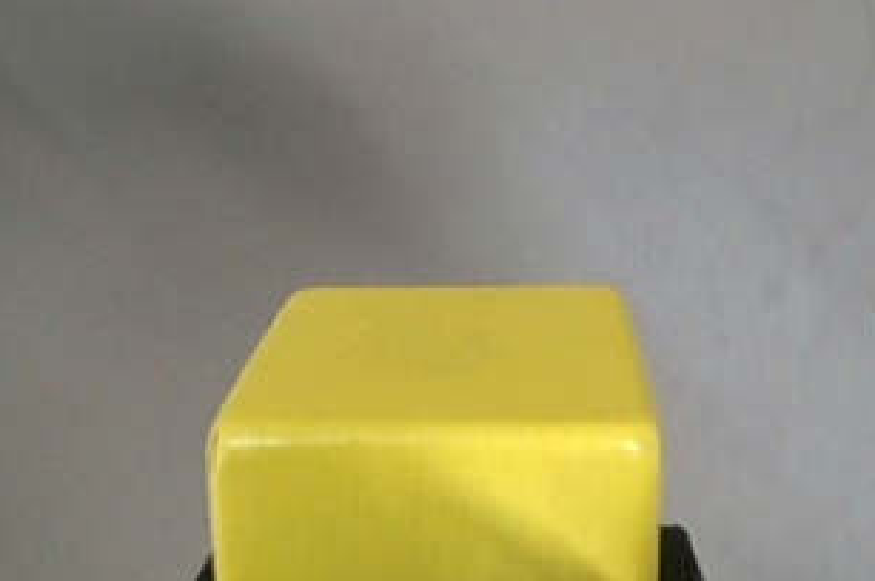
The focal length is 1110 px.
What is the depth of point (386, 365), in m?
0.138
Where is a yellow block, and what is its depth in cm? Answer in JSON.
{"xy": [434, 459], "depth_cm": 12.0}
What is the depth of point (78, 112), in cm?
37.0
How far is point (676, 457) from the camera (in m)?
0.385
